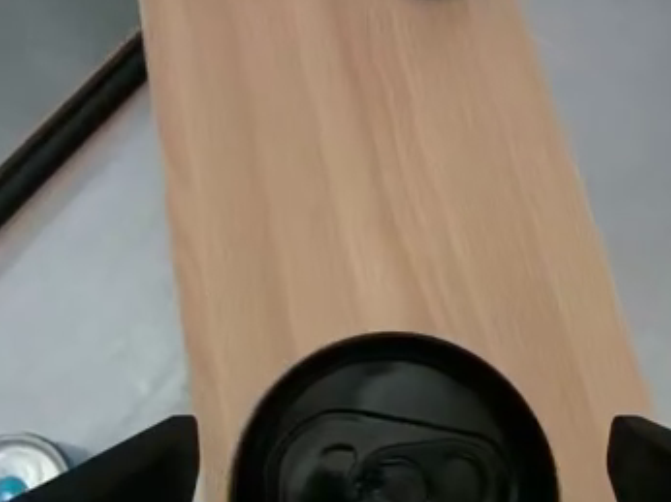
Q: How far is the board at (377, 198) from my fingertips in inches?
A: 7.8 inches
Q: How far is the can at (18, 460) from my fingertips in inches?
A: 8.2 inches
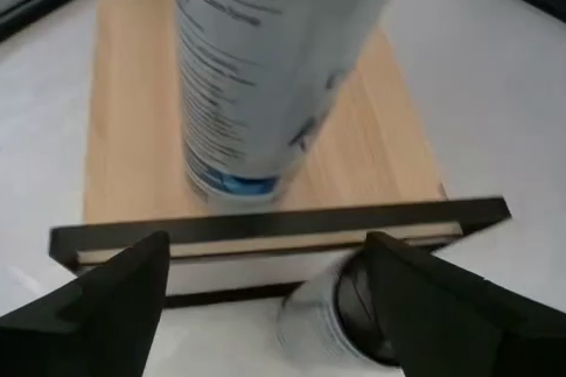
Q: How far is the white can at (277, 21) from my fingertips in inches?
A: 2.4 inches
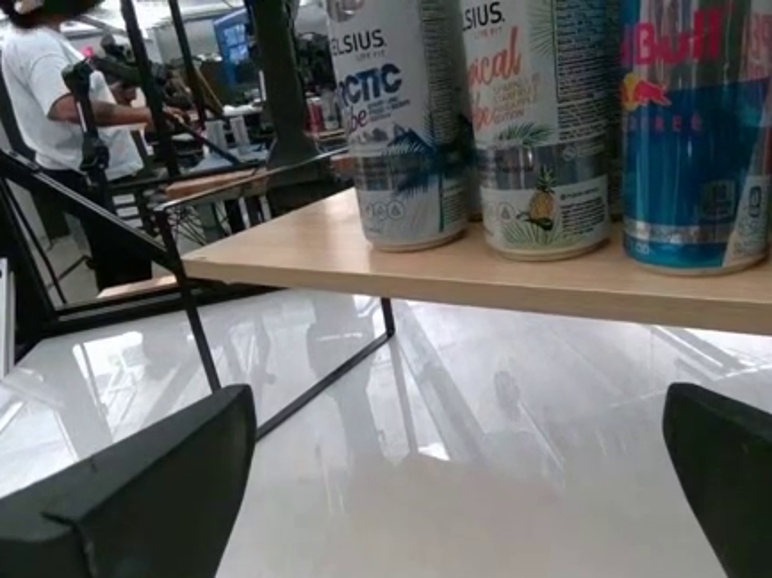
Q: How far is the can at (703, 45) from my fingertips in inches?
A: 6.1 inches
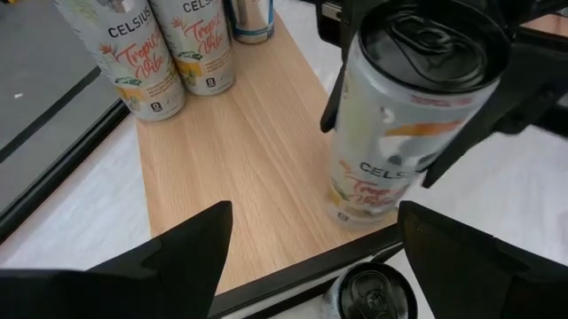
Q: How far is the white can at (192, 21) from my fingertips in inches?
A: 7.6 inches
